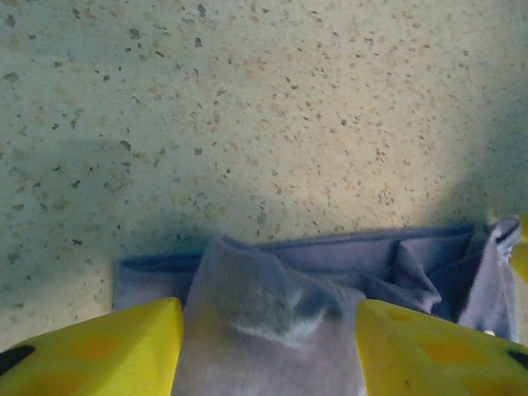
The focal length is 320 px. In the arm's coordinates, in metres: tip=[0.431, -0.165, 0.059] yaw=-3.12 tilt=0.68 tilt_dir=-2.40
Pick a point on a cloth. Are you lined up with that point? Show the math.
Cloth: at (270, 311)
Spot straight below the gripper: (265, 313)
Error right in the image ~ 0.002 m
Error up in the image ~ 0.001 m
Image right, in the arm's axes = (cos(yaw), sin(yaw)) = (cos(-3.12), sin(-3.12)) = (-1.000, -0.022)
Image up, in the arm's axes = (-sin(yaw), cos(yaw)) = (0.022, -1.000)
Move = error right * image right + error up * image up = 0.002 * (-1.000, -0.022) + 0.001 * (0.022, -1.000) = (-0.002, -0.001) m
Target = tip + move = (0.431, -0.165) + (-0.002, -0.001) = (0.429, -0.166) m
Distance to move = sqrt((-0.002)**2 + (-0.001)**2) = 0.002 m
Lined up (within 0.02 m)? 0.002 < 0.02, so yes
